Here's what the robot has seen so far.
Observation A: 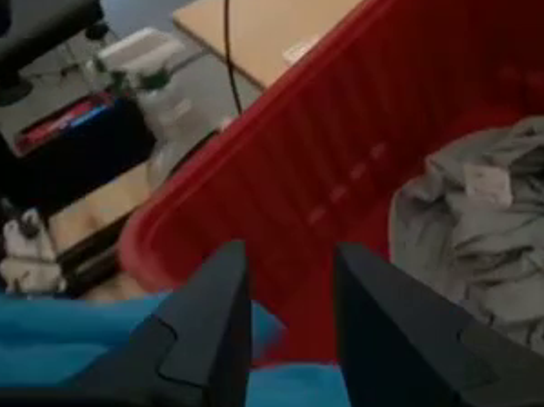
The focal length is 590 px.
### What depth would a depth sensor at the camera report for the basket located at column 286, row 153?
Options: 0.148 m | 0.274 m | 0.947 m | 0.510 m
0.510 m

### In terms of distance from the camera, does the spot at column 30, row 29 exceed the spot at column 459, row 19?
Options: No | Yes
Yes

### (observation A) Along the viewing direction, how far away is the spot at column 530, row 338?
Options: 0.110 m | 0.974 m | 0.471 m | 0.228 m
0.471 m

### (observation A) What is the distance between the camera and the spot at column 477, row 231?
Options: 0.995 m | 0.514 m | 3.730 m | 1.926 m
0.514 m

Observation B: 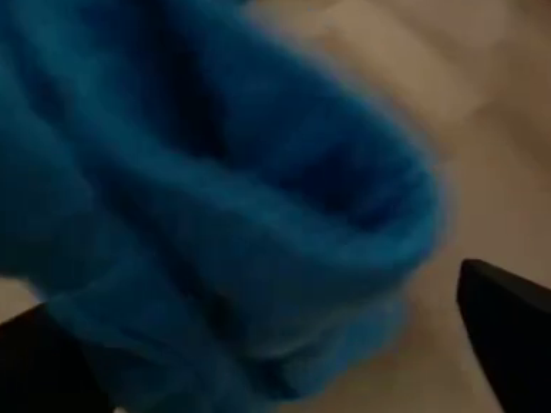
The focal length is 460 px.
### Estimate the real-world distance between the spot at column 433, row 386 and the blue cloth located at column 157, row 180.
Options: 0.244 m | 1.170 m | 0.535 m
0.244 m

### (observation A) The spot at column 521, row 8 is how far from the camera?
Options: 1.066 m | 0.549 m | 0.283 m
0.549 m

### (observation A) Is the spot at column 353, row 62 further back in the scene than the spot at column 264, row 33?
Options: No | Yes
No

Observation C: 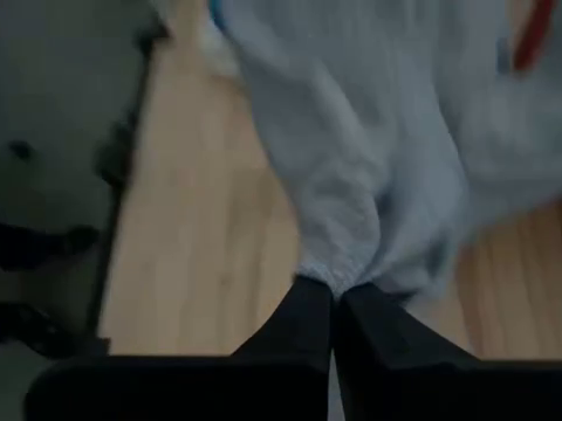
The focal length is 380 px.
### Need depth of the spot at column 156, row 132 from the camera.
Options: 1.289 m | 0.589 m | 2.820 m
0.589 m

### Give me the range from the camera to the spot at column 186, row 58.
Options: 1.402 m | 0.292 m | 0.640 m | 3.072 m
0.640 m

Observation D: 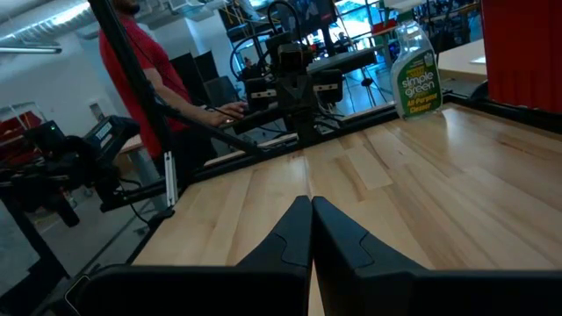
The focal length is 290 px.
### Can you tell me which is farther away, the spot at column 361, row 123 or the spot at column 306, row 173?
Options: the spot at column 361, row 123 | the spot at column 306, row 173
the spot at column 361, row 123

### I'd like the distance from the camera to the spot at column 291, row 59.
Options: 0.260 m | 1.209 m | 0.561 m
0.561 m

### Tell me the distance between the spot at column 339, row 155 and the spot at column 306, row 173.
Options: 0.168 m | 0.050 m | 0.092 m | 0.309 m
0.092 m

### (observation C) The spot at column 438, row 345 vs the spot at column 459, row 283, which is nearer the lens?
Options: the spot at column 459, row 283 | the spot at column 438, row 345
the spot at column 438, row 345

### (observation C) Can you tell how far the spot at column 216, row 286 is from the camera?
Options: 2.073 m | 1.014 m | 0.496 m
0.496 m

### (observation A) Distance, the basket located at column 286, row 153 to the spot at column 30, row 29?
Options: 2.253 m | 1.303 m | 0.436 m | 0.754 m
0.754 m

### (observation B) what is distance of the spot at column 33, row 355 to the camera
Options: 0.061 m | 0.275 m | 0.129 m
0.061 m

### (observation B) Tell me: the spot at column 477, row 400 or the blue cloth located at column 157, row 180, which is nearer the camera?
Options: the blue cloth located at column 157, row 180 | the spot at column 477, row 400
the blue cloth located at column 157, row 180

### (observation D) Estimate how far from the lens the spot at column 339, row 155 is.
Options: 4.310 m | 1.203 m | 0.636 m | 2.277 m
0.636 m

